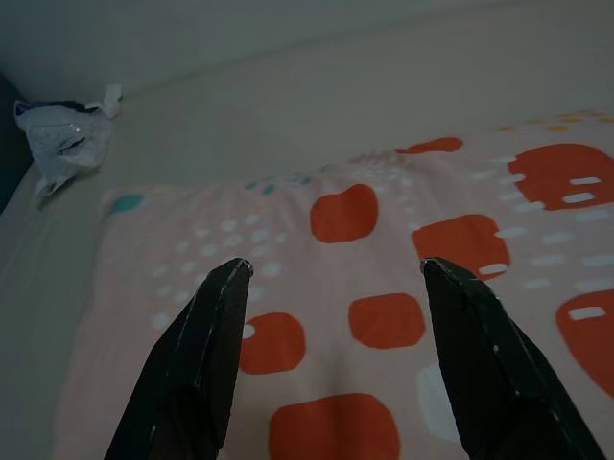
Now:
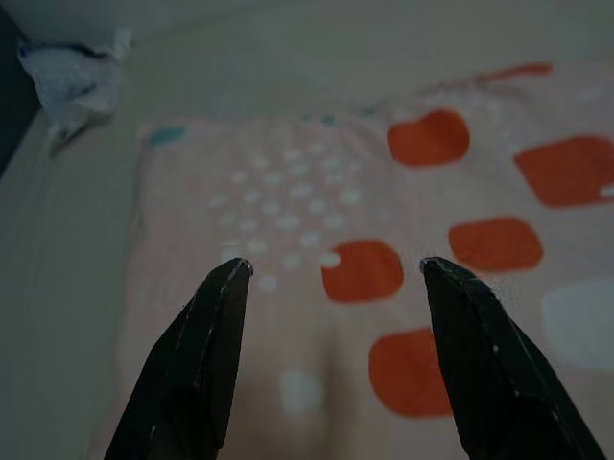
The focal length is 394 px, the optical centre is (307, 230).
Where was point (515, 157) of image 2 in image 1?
[413, 234]
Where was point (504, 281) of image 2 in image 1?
[388, 357]
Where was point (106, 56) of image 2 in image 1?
[97, 110]
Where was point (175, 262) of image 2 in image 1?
[115, 331]
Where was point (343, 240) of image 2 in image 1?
[260, 312]
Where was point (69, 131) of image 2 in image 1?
[56, 184]
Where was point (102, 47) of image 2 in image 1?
[92, 103]
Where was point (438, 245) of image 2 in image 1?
[339, 321]
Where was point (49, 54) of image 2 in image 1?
[43, 111]
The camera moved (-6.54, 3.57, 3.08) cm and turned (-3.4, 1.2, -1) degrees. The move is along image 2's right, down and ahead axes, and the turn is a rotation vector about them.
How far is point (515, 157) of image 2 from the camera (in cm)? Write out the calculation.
Match in image 1: (413, 234)
Lens distortion: small
Corrected for the turn = (413, 234) rotated by (3.4, -1.2, 1) degrees = (404, 212)
Shift in x = 404 - 515 = -111 px
Pixels from centre = 404 - 307 = 97 px
Depth = (focal length × move right - pixels from centre × move ahead) / shift = (394 × (-6.54) - 97 × 3.08) / (-111) = (-2576.76 - 298.76) / (-111) = -2875.52 / (-111) = 25.9 cm
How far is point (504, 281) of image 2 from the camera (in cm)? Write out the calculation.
Match in image 1: (388, 357)
Lens distortion: small
Corrected for the turn = (388, 357) rotated by (3.4, -1.2, 1) degrees = (376, 332)
Shift in x = 376 - 504 = -128 px
Pixels from centre = 376 - 307 = 69 px
Depth = (focal length × move right - pixels from centre × move ahead) / shift = (394 × (-6.54) - 69 × 3.08) / (-128) = (-2576.76 - 212.52) / (-128) = -2789.28 / (-128) = 21.8 cm
